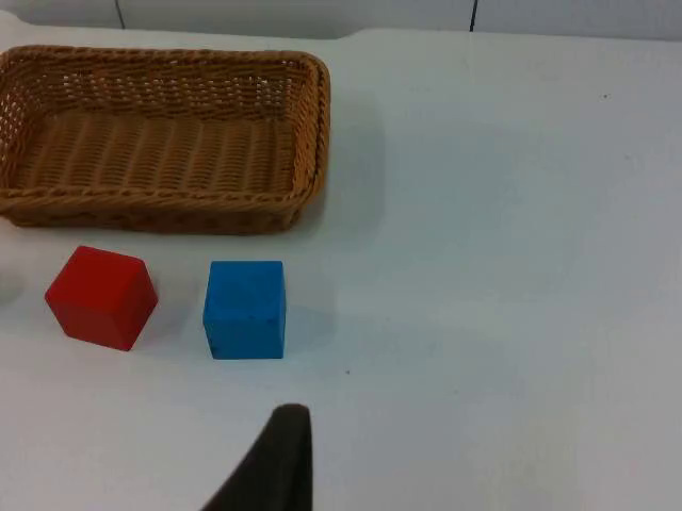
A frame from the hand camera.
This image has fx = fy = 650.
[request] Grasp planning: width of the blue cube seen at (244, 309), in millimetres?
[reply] 52 millimetres.
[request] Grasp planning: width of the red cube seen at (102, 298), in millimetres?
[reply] 70 millimetres.
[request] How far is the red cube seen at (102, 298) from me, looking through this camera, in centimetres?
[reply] 42.6 centimetres.
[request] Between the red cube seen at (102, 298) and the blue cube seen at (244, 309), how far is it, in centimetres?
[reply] 9.4 centimetres.
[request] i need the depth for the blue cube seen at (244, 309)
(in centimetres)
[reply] 41.7 centimetres.
